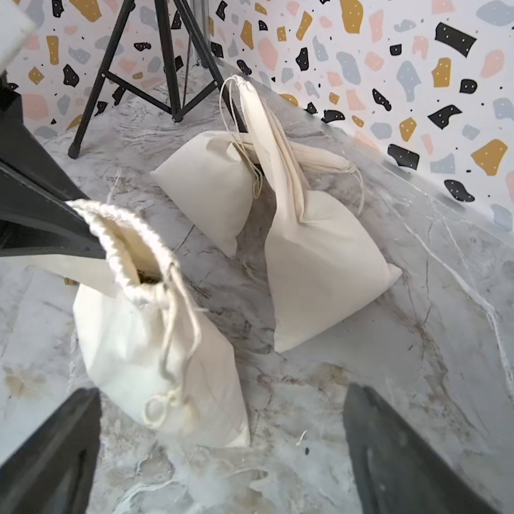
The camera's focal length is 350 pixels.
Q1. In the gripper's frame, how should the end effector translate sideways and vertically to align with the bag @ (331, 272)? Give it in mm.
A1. 114 mm to the right and 142 mm down

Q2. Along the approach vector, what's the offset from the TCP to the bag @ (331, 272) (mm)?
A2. 250 mm

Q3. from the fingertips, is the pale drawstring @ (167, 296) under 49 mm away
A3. No

